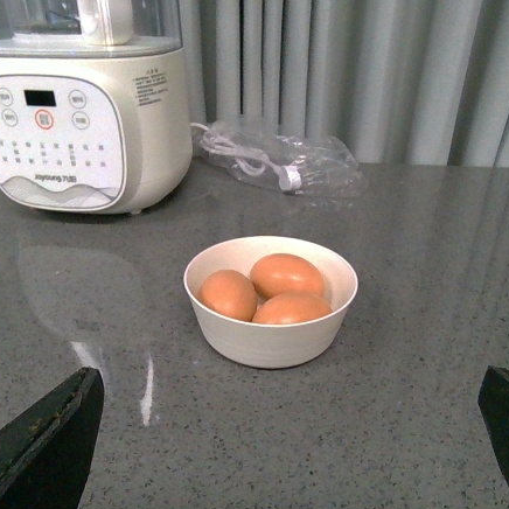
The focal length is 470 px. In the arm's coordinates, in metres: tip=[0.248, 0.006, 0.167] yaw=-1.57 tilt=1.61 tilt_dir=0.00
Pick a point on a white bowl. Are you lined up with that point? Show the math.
White bowl: at (274, 335)
Where the gripper would land, going straight down: below the image
Error right in the image: about 0.008 m
Error up in the image: about 0.154 m
Image right, in the arm's axes = (cos(yaw), sin(yaw)) = (cos(-1.57), sin(-1.57)) = (0.001, -1.000)
Image up, in the arm's axes = (-sin(yaw), cos(yaw)) = (1.000, 0.001)
Move = error right * image right + error up * image up = 0.008 * (0.001, -1.000) + 0.154 * (1.000, 0.001) = (0.154, -0.008) m
New position = tip + move = (0.248, 0.006) + (0.154, -0.008) = (0.402, -0.002) m
Distance to move = sqrt(0.154^2 + (-0.008)^2) = 0.154 m
Lined up (within 0.02 m)? 0.154 >= 0.02, so no
